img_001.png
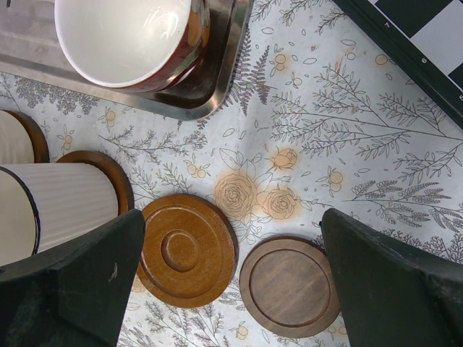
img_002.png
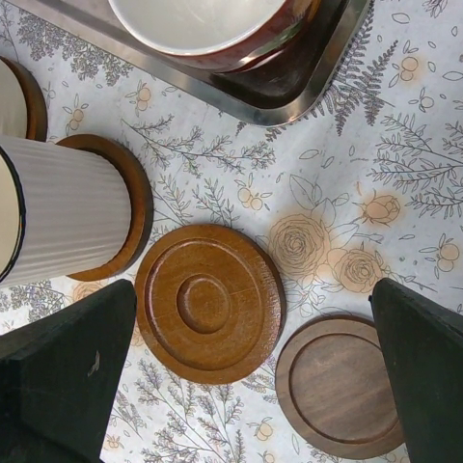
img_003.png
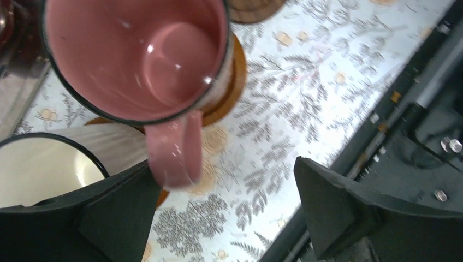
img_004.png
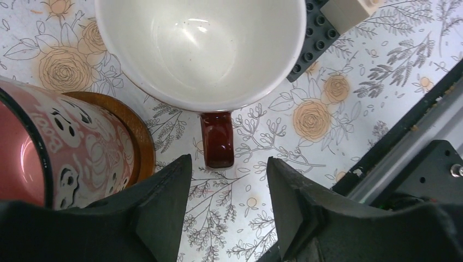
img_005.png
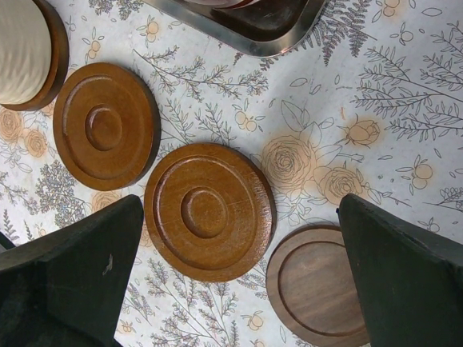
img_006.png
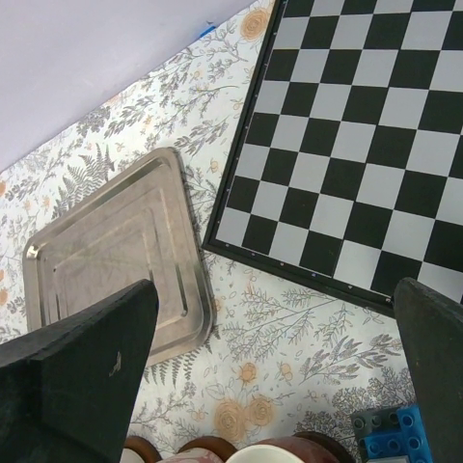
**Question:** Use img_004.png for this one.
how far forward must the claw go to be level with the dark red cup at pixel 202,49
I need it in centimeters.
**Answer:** 10 cm.

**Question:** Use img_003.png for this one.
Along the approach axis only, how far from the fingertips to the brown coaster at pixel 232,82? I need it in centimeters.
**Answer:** 10 cm.

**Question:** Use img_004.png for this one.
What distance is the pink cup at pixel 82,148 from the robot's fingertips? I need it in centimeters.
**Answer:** 8 cm.

